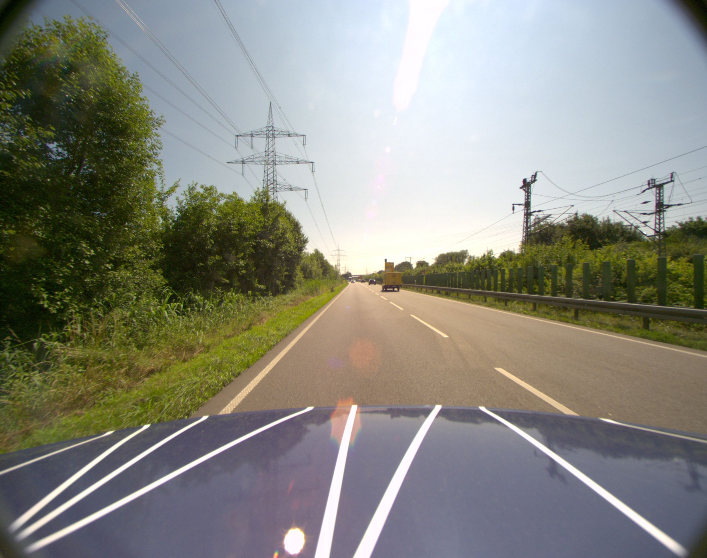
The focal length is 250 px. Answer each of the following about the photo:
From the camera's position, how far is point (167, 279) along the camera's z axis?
10717 mm

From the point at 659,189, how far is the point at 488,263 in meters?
20.2

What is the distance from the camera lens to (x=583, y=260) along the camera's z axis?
12935 mm

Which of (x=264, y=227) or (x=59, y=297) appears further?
(x=264, y=227)

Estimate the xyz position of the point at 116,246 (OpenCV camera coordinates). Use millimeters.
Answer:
(-6061, -895, 6297)

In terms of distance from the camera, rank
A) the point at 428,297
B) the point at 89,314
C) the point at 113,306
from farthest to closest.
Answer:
the point at 428,297
the point at 113,306
the point at 89,314

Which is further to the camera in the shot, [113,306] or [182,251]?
[182,251]

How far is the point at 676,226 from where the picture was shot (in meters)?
30.2

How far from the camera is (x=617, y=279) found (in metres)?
10.7

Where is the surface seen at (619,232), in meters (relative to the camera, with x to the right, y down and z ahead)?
(43.62, -8.15, 40.92)

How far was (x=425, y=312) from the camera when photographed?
11.7 metres

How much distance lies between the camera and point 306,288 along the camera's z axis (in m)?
25.9

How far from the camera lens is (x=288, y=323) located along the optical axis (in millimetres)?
9158

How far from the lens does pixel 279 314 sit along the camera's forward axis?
12938 millimetres

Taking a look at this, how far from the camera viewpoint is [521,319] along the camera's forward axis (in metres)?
9.34

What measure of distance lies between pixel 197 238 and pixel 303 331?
597 cm

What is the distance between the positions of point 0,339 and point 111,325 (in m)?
1.56

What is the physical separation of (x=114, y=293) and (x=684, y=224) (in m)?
51.7

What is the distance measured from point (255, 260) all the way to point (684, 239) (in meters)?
49.0

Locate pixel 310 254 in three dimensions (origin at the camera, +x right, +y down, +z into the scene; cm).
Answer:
(-681, -412, 3810)

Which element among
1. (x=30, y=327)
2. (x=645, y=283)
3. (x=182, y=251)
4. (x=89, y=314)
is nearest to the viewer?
(x=30, y=327)

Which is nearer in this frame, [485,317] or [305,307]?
[485,317]

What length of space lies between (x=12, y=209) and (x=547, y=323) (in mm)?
14498
